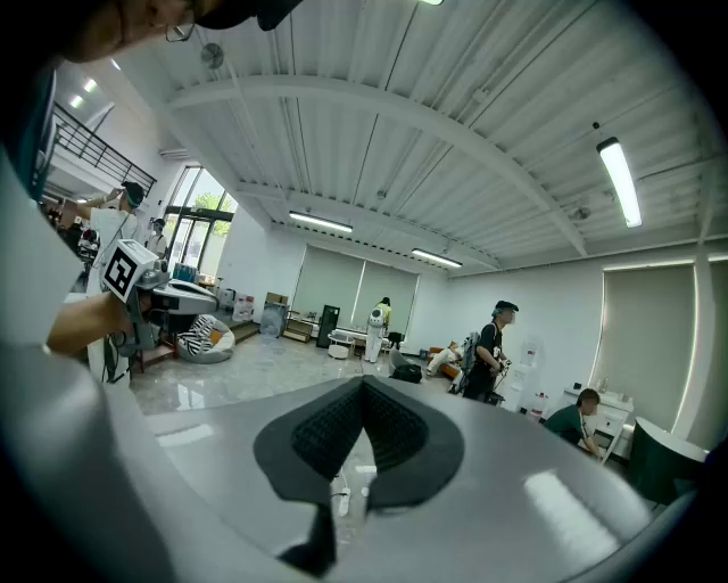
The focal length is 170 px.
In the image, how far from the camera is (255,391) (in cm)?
176.6

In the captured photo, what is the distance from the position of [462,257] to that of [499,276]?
1.045 m

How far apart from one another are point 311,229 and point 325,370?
12.357 feet

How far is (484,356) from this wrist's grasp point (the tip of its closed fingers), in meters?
1.916

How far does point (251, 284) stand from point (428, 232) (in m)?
4.761

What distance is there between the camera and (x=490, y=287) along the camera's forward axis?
3.724 meters

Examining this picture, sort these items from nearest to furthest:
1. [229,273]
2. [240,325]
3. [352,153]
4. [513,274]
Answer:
[352,153] → [513,274] → [240,325] → [229,273]

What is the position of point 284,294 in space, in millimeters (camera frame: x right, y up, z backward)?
(-2202, -116, -4672)

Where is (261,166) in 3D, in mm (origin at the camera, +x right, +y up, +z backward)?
(-1546, 1893, -2075)

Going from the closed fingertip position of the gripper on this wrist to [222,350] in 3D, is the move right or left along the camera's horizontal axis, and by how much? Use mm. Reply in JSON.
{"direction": "left", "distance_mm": 2099}

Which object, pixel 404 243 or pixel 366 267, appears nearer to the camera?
pixel 404 243

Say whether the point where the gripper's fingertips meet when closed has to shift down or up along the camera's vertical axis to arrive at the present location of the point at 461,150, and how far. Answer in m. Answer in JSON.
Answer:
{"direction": "up", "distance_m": 1.414}

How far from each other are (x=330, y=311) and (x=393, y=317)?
6.833 feet

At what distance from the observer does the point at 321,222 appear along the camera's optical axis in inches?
120.29

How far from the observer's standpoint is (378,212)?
2939 mm

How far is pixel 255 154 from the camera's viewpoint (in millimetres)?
1783

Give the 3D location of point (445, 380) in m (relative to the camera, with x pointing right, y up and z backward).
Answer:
(1.936, -2.105, -3.496)

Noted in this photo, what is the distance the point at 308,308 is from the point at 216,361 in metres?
2.999

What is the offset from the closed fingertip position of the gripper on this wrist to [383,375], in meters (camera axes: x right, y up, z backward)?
(0.463, -1.712, -3.238)

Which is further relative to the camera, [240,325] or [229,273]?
[229,273]

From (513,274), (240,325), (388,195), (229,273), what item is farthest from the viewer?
(229,273)

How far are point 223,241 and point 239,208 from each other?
1.209 m

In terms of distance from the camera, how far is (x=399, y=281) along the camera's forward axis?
538.0 cm

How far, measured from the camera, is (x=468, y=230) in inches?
107.35

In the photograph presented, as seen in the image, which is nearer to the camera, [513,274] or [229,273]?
[513,274]

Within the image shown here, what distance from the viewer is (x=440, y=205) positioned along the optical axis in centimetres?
227.6

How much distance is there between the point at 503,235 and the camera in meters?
2.434
